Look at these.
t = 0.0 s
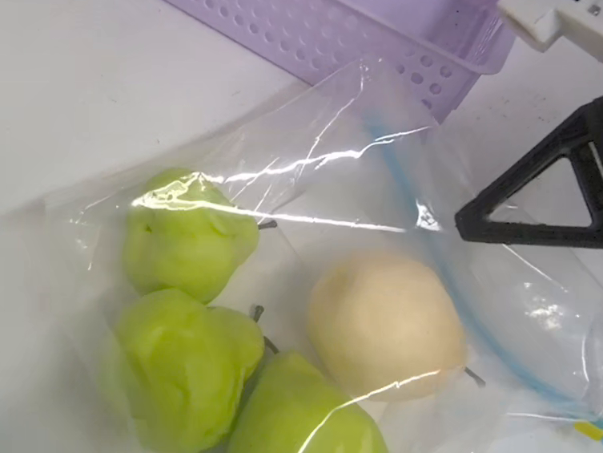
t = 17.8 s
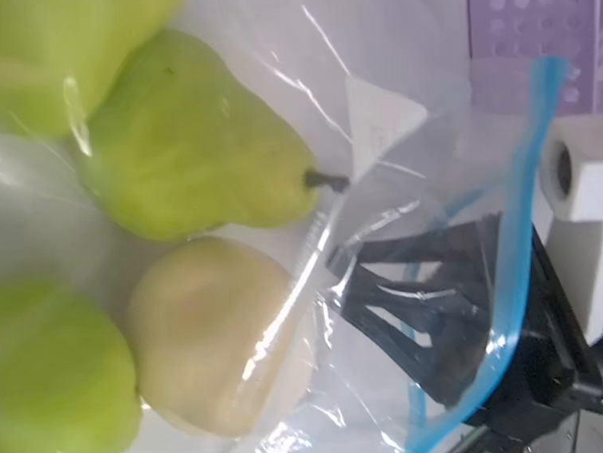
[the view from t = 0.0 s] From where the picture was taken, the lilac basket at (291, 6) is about 0.412 meters away.
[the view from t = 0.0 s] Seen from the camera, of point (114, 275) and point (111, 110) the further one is point (111, 110).
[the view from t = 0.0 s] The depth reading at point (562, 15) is 0.287 meters.
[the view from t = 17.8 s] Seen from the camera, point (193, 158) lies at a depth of 0.165 meters.
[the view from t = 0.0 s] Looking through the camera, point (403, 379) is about 0.276 meters away.
